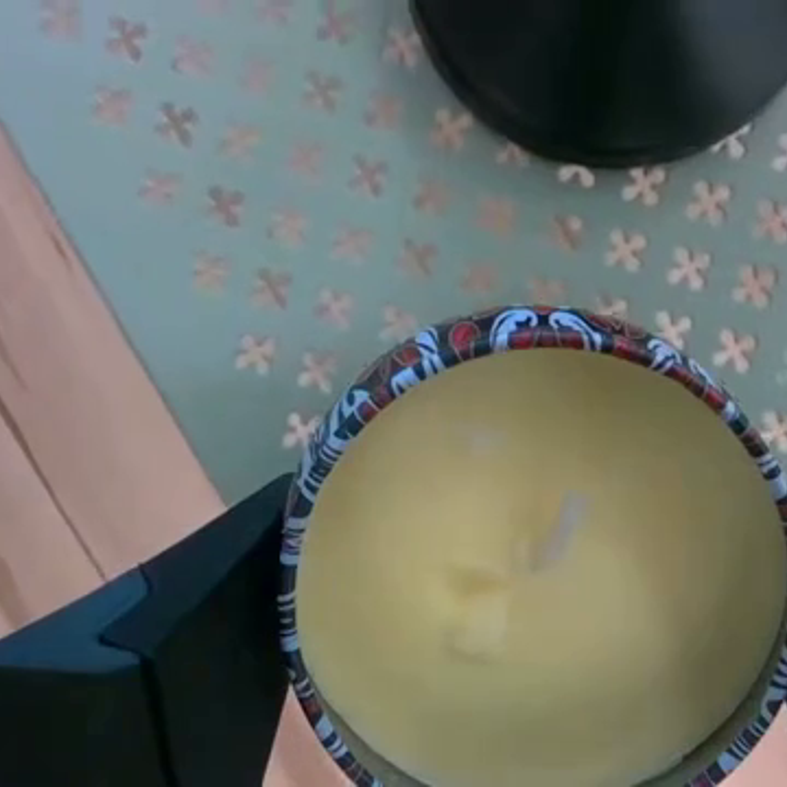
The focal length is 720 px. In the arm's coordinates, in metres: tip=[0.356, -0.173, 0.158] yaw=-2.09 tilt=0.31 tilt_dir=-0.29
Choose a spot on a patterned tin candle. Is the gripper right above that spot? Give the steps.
Patterned tin candle: pixel (543, 602)
Spot straight below the gripper: (538, 510)
Error right in the picture ≈ 0.001 m
Error up in the picture ≈ -0.008 m
Picture right, in the arm's axes = (cos(yaw), sin(yaw)) = (cos(-2.09), sin(-2.09)) = (-0.496, -0.868)
Picture up, in the arm's axes = (-sin(yaw), cos(yaw)) = (0.868, -0.496)
Move = error right * picture right + error up * picture up = 0.001 * (-0.496, -0.868) + (-0.008) * (0.868, -0.496) = (-0.007, 0.003) m
New position = tip + move = (0.356, -0.173) + (-0.007, 0.003) = (0.349, -0.170) m
Distance to move = sqrt((-0.007)^2 + 0.003^2) = 0.008 m
Lined up (within 0.02 m)? 0.008 < 0.02, so yes
